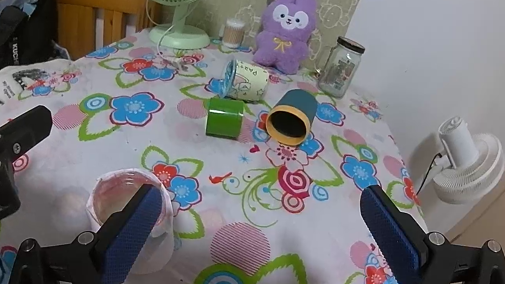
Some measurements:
Input: With x counting up from the image's left edge, would assigning the green cup's x to the white fan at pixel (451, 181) by mistake give an x that is too large or too small?
Output: too small
Input: Suppose the photo fades out column by column, beginning on the left. Is the white fan gone before the middle of the picture?
Output: no
Input: If a slot were just wide enough for the purple plush toy to pass through, could the green cup pass through it too?
Output: yes
Input: If pixel size alone were used to judge real size, would that method underestimate or overestimate the purple plush toy relative to the green cup?
Output: underestimate
Input: Would a student be correct in claiming the camera is closer to the green cup than to the white fan?
Output: yes
